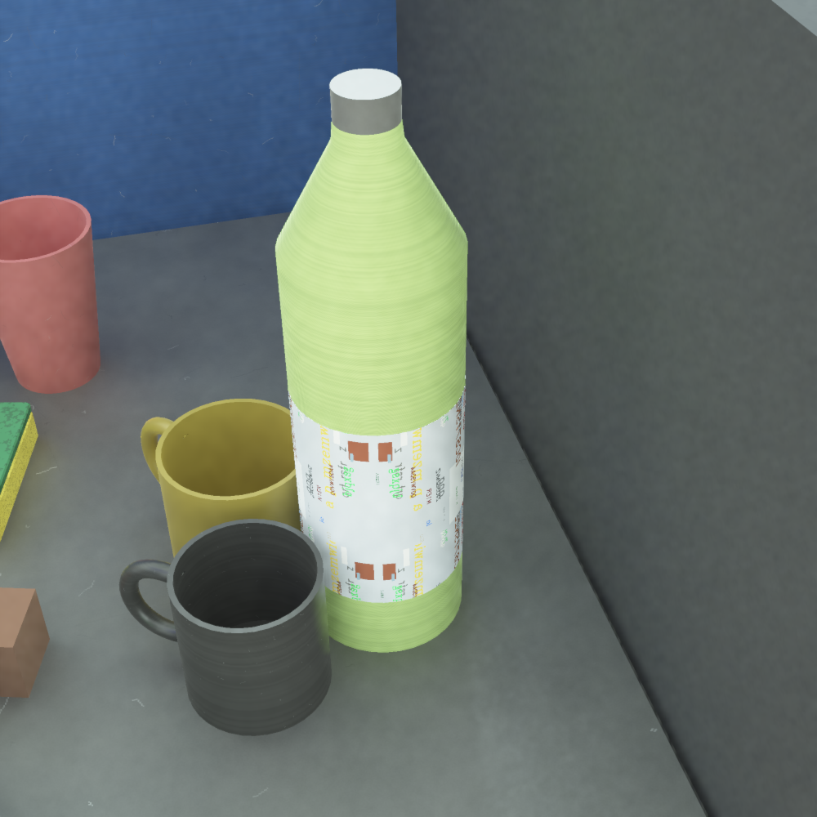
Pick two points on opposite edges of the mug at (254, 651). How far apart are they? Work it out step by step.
True span ≈ 11.0 cm
Endpoints: (201, 532), (288, 728)
Span in the image = √((288 − 201)² + (728 − 532)²) = 214 px
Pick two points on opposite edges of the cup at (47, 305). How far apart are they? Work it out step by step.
True span ≈ 13.3 cm
Endpoints: (40, 196), (53, 393)
Span in the image = √((53 − 40)² + (393 − 196)²) = 197 px
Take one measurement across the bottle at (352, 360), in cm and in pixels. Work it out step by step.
True span ≈ 8.5 cm
Endpoints: (286, 360), (465, 360)
Span in the image = 465 − 286 = 179 px
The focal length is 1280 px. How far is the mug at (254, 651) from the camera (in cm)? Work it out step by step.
Distance from the camera = focal length × true span ÷ span in the image = 1280 × 11.0 ÷ 214 = 65.8 cm
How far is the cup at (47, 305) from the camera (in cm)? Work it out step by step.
Distance from the camera = focal length × true span ÷ span in the image = 1280 × 13.3 ÷ 197 = 86.4 cm
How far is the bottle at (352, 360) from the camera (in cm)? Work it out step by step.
Distance from the camera = focal length × true span ÷ span in the image = 1280 × 8.5 ÷ 179 = 60.8 cm
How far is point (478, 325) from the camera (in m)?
0.910
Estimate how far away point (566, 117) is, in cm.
66.1
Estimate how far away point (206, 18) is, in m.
0.959
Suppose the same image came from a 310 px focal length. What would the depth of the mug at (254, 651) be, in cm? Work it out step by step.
Distance from the camera = focal length × true span ÷ span in the image = 310 × 11.0 ÷ 214 = 15.9 cm
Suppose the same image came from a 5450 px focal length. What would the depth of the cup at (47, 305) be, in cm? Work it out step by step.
Distance from the camera = focal length × true span ÷ span in the image = 5450 × 13.3 ÷ 197 = 367.9 cm
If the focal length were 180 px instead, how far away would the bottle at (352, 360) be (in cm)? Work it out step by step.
Distance from the camera = focal length × true span ÷ span in the image = 180 × 8.5 ÷ 179 = 8.5 cm
